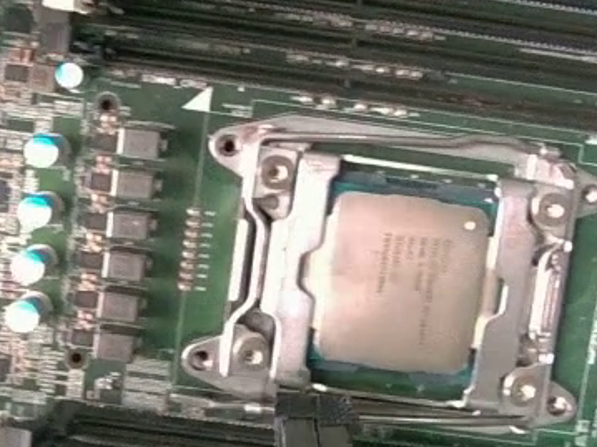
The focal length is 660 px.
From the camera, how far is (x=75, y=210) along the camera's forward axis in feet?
0.555

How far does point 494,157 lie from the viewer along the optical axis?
17.0 centimetres

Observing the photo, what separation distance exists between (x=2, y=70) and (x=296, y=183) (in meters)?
0.081

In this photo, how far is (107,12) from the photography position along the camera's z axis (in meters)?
0.153

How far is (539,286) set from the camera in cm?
17.2

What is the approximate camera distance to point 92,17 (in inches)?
5.92

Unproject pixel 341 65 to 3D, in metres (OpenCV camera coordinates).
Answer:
(0.011, -0.040, 0.166)

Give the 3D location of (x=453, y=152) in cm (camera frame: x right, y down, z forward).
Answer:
(4.0, -1.9, 17.0)

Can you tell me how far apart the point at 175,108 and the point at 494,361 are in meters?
0.104

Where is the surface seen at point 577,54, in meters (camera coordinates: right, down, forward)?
(0.071, -0.043, 0.167)

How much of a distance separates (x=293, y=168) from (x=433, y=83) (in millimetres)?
42

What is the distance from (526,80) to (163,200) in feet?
0.322

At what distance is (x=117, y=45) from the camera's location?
158mm

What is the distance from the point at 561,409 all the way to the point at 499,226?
0.055 metres

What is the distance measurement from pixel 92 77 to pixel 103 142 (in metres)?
0.017

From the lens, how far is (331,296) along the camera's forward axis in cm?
16.8

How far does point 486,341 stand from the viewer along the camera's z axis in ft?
0.563

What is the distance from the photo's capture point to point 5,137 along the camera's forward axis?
16.6 centimetres
